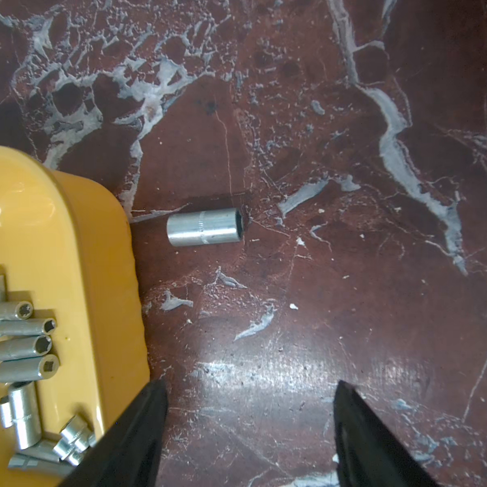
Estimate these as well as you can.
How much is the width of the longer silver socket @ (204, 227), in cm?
1.9
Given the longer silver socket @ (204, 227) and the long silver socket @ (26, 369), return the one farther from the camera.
long silver socket
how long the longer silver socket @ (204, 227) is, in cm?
4.8
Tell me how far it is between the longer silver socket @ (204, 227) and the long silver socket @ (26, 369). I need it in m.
0.183
